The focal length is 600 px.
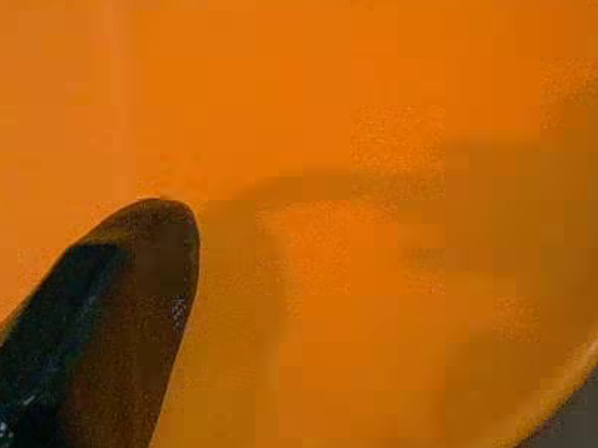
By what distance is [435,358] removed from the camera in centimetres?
8.1

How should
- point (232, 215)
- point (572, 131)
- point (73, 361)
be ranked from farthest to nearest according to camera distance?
point (232, 215) > point (572, 131) > point (73, 361)

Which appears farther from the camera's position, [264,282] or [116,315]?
[264,282]

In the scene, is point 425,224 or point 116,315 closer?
point 116,315

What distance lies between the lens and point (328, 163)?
11.4 centimetres

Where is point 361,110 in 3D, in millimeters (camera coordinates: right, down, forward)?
(12, -22, 116)

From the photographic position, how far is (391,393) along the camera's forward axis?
0.265ft

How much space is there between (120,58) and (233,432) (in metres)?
0.099

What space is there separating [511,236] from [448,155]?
0.022 metres

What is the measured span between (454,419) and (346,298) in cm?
3.0

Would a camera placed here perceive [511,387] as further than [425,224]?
No

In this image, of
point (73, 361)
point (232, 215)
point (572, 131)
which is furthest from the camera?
point (232, 215)

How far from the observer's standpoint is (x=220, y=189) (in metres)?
0.122

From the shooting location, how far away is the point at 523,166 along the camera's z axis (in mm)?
91

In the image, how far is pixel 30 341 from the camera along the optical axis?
0.216ft

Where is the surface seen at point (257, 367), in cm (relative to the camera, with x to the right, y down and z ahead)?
(-0.6, 2.1, 9.4)

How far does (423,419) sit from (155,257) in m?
0.041

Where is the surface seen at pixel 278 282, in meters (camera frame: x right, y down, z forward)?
(-0.003, 0.010, 0.105)

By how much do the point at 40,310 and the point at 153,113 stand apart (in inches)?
3.00

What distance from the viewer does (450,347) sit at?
0.264 feet

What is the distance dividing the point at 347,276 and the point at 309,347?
14mm

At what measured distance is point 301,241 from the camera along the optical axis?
108 mm

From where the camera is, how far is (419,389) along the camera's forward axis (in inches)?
3.11
